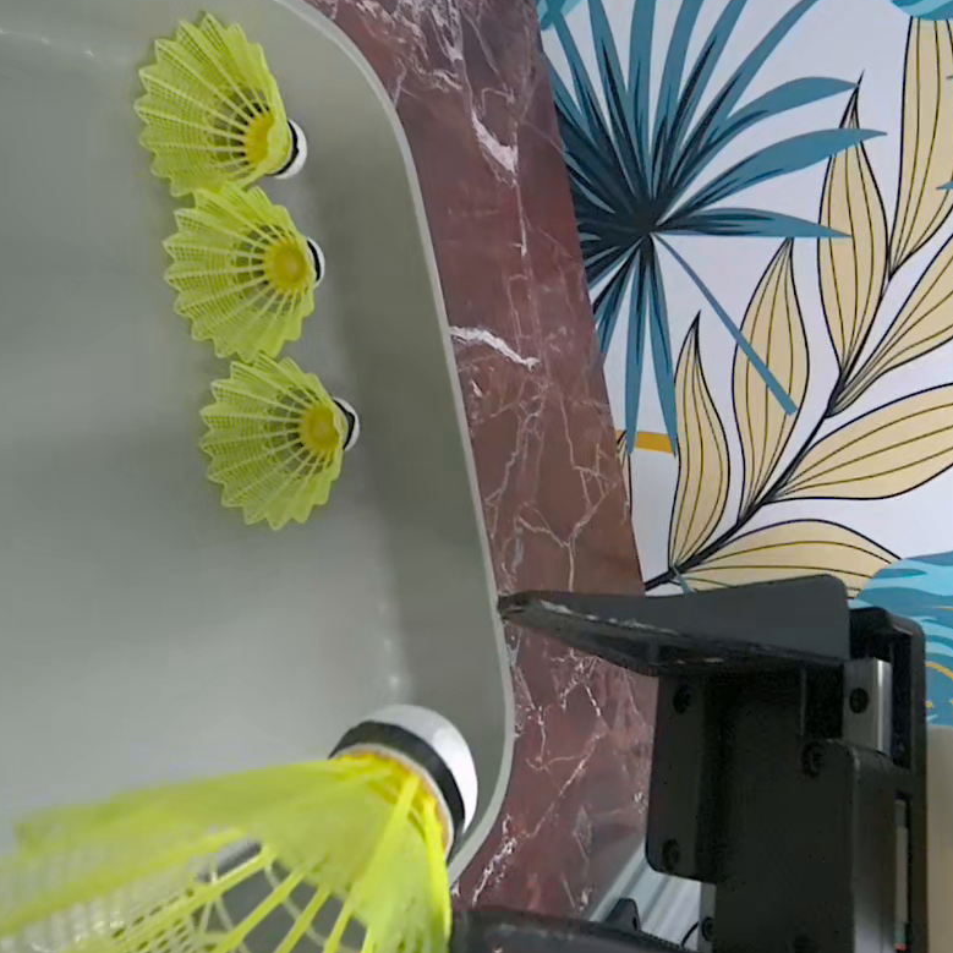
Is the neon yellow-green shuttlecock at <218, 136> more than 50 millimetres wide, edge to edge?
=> Yes.
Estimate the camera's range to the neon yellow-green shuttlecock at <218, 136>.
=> Roughly 356 millimetres.
